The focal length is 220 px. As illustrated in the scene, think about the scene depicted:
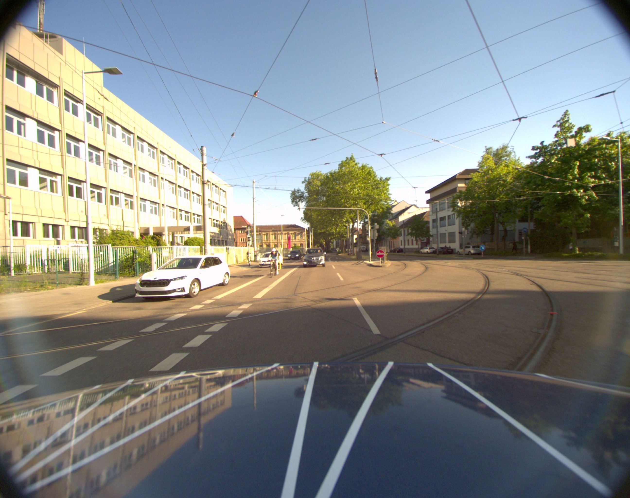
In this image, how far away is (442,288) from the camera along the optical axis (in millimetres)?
8825

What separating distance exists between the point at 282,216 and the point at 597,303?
42925mm

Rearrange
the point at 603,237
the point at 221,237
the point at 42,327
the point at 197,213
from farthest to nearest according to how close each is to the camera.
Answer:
the point at 221,237 > the point at 197,213 > the point at 603,237 > the point at 42,327

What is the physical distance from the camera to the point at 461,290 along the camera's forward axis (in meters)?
8.30

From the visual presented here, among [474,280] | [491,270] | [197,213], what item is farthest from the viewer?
[197,213]

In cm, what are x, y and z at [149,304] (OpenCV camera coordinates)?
(-541, 173, 720)

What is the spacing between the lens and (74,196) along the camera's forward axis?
28044 mm

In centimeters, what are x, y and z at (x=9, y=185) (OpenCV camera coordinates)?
(-2681, -577, 1935)

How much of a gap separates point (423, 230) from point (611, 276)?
42864mm

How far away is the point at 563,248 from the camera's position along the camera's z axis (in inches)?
1032

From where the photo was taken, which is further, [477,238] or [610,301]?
[477,238]

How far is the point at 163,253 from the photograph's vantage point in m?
14.6

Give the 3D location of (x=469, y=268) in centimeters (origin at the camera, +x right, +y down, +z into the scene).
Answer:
(1105, 124, 1589)

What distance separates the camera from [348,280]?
1167 centimetres

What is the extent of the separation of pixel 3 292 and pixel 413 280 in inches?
715

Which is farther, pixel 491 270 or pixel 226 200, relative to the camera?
pixel 226 200

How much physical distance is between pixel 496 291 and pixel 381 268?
8516 mm

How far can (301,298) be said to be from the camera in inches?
291

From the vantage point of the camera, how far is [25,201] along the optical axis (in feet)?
66.3

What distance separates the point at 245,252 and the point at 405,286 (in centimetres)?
2495

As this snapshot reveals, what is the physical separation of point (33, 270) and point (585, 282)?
101ft

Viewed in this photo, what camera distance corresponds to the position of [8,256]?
15.9 meters

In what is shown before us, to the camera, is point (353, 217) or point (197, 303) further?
point (353, 217)
